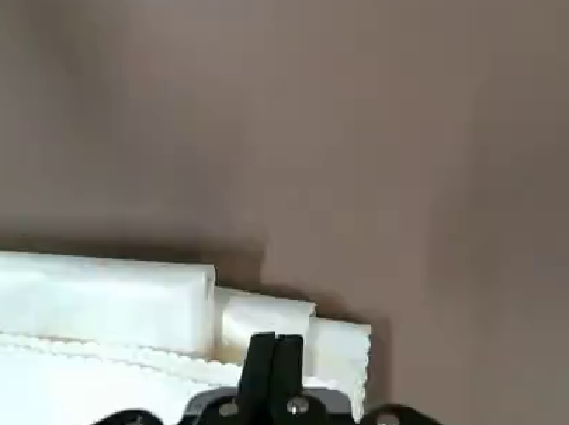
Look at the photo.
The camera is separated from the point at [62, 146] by 25.4 centimetres.
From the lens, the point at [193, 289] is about 21.6 centimetres away.
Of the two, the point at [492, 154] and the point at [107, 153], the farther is the point at [107, 153].
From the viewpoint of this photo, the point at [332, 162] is 23.0 centimetres away.
